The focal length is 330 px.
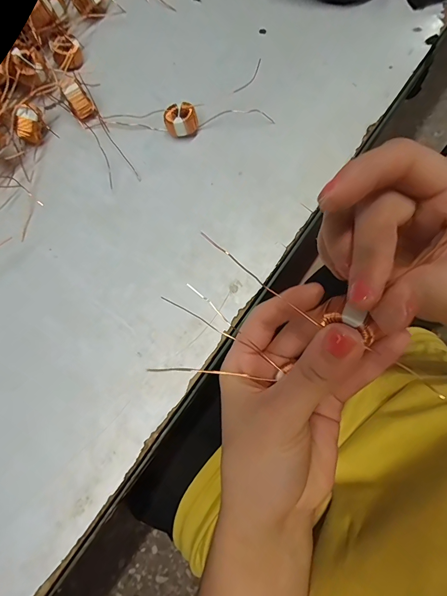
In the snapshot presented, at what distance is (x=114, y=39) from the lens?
290mm

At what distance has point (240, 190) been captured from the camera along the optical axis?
256 mm

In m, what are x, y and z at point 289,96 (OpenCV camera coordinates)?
(0.055, -0.168, 0.277)

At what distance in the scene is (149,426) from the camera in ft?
0.697

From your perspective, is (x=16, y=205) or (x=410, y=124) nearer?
(x=16, y=205)

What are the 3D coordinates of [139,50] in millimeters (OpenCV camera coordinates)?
(-72, -215, 289)

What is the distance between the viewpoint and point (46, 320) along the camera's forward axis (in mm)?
229

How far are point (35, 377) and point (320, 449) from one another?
182 mm

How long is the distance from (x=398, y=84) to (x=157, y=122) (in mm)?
203

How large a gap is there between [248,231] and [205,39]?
0.184 meters

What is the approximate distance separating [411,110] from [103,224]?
1204 mm

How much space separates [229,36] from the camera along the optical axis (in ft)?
0.956

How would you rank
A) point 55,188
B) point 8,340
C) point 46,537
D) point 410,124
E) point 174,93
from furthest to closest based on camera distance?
point 410,124 → point 174,93 → point 55,188 → point 8,340 → point 46,537

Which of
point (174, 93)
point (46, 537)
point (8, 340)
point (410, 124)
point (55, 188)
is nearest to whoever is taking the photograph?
point (46, 537)

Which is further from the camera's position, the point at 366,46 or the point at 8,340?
the point at 366,46

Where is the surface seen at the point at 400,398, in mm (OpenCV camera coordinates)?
(141, 80, 267)

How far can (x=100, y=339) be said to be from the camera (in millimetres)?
226

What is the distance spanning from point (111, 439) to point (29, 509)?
0.198ft

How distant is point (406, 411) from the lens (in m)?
0.257

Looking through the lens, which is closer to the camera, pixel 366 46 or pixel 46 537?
pixel 46 537

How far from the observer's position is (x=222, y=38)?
290 millimetres

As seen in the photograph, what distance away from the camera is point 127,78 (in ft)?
0.920

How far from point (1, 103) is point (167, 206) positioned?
0.458 feet
